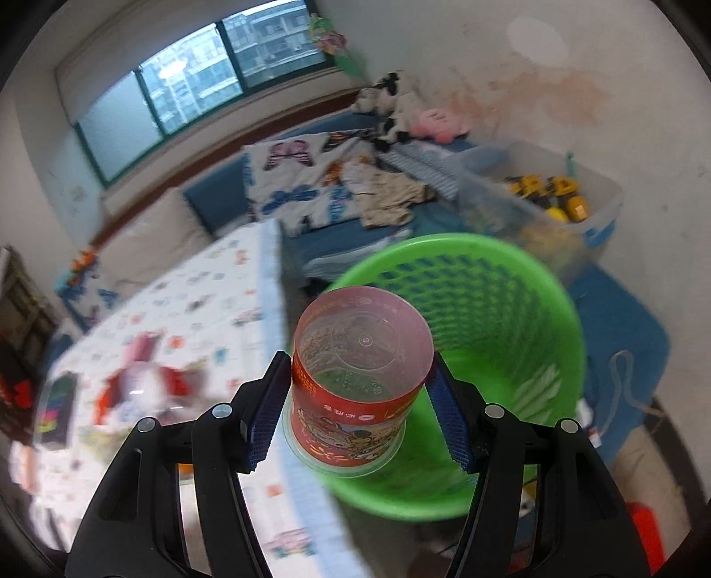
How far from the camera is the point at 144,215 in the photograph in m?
0.978

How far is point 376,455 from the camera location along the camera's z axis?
0.126 metres

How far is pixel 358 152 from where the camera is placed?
1102mm

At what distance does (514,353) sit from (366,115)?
1252 mm

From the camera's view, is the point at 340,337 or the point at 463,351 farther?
the point at 463,351

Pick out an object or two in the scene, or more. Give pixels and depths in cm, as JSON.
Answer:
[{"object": "red printed cup", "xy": [356, 383], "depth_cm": 9.6}, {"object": "green basket", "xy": [525, 356], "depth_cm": 27.3}]

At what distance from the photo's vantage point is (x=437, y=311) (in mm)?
365

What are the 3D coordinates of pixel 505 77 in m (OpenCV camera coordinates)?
(0.451, -0.643, 0.561)

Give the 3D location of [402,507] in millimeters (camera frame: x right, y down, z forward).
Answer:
(31, 155, 145)

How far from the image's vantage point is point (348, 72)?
1.216 m

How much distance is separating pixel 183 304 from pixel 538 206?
736mm

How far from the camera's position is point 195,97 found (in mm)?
1360

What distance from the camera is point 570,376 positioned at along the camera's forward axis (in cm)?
14.9

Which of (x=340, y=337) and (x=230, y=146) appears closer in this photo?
(x=340, y=337)

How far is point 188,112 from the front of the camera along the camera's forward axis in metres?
1.409

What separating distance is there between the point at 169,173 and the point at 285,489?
1.895m

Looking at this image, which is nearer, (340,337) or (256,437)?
(256,437)

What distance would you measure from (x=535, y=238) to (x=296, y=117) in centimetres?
136.9
